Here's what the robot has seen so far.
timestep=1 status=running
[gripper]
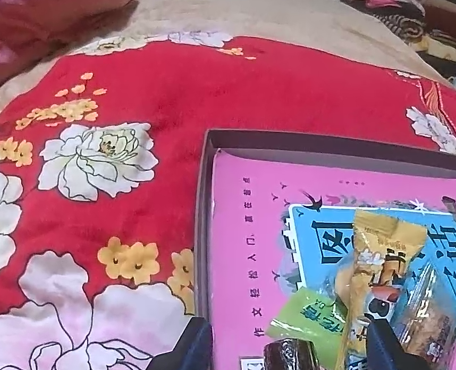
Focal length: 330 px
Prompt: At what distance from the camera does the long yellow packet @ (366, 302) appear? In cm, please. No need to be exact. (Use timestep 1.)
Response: 13 centimetres

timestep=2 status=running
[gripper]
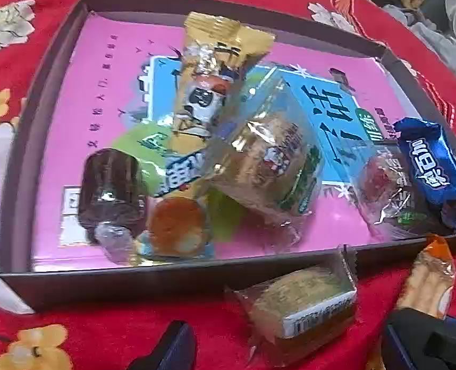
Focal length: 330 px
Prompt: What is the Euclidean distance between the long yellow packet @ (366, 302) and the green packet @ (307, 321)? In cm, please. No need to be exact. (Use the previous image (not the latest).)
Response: 5 centimetres

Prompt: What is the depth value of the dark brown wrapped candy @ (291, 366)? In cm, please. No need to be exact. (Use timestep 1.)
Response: 13 centimetres

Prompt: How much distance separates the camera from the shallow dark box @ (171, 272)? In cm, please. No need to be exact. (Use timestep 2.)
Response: 11 centimetres

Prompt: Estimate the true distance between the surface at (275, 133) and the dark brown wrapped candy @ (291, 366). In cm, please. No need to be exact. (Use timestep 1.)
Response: 19 centimetres

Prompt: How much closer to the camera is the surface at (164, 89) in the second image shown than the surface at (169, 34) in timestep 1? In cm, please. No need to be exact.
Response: 33 centimetres

